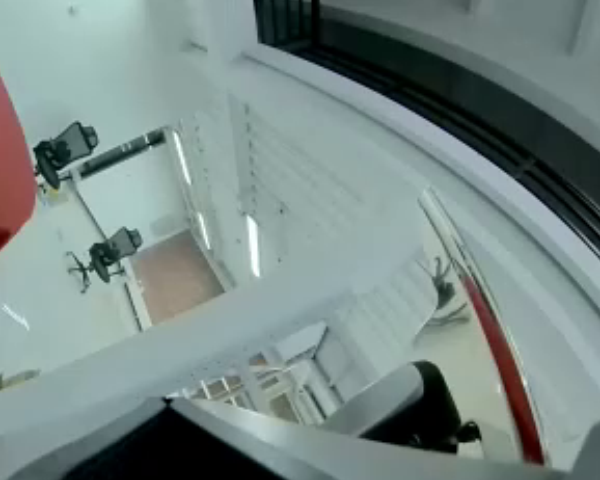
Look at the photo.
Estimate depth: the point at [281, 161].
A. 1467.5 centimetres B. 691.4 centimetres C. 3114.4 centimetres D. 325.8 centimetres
D. 325.8 centimetres
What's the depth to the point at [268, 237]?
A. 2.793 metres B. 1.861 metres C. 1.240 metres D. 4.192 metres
D. 4.192 metres
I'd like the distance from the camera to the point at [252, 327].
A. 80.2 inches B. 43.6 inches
B. 43.6 inches
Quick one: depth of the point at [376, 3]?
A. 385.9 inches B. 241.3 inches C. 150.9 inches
C. 150.9 inches
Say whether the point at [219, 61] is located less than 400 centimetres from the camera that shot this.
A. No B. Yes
B. Yes
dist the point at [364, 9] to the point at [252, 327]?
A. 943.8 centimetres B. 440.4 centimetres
B. 440.4 centimetres
